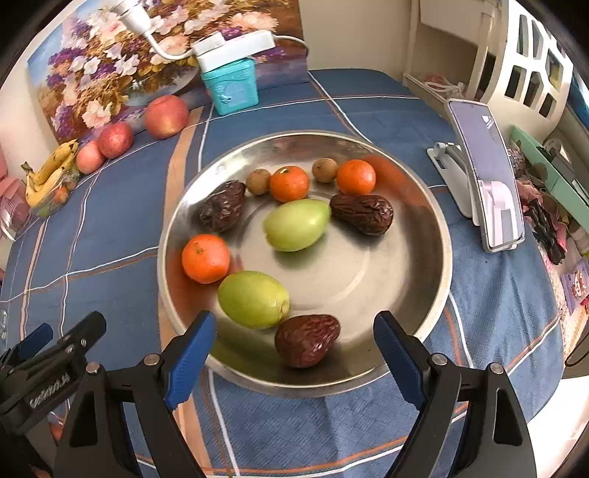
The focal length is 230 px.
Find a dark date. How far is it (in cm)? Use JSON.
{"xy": [306, 339], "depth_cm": 12.5}
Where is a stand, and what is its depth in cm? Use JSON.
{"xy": [452, 179], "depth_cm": 20.5}
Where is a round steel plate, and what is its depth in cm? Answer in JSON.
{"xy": [434, 235], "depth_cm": 15.2}
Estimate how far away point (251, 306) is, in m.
0.136
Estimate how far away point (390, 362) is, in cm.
8.3
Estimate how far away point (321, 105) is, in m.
0.290
